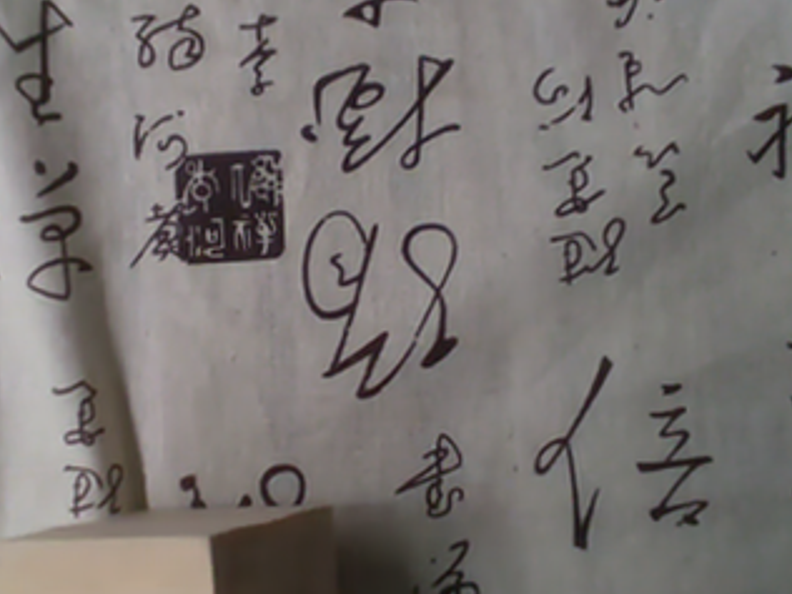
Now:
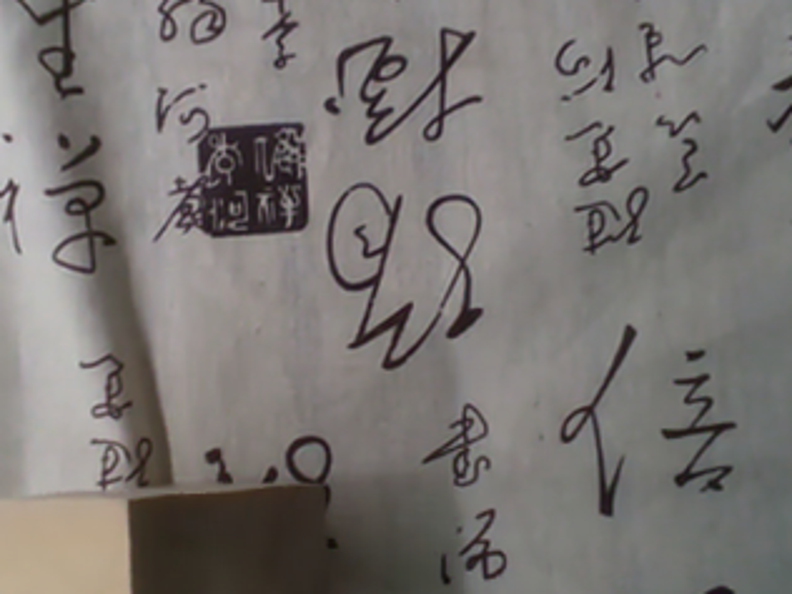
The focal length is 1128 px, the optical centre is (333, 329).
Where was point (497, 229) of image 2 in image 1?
[473, 259]
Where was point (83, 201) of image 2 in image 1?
[59, 228]
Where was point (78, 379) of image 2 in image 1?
[52, 405]
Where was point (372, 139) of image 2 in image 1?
[348, 167]
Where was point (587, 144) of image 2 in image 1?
[565, 174]
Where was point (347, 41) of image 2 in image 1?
[324, 68]
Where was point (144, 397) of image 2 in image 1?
[117, 423]
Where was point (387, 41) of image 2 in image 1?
[364, 69]
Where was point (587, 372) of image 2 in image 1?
[562, 403]
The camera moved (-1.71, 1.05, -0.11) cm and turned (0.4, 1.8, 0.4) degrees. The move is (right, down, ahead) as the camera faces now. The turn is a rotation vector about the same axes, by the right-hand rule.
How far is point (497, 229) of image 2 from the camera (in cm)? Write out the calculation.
Same point in image 1: (473, 259)
Lens distortion: small
Corrected for the turn = (473, 259) rotated by (-0.4, -1.8, -0.4) degrees = (437, 266)
Shift in x = 437 - 497 = -60 px
Pixels from centre = 437 - 333 = 104 px
Depth = (focal length * move right - pixels from centre * move ahead) / shift = (1128 * (-1.71) - 104 * (-0.11)) / (-60) = (-1928.88 - (-11.44)) / (-60) = -1917.44 / (-60) = 32.0 cm
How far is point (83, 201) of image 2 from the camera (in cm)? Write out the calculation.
Same point in image 1: (59, 228)
Lens distortion: small
Corrected for the turn = (59, 228) rotated by (-0.4, -1.8, -0.4) degrees = (21, 237)
Shift in x = 21 - 83 = -62 px
Pixels from centre = 21 - 333 = -312 px
Depth = (focal length * move right - pixels from centre * move ahead) / shift = (1128 * (-1.71) - (-312) * (-0.11)) / (-62) = (-1928.88 - 34.32) / (-62) = -1963.2 / (-62) = 31.7 cm
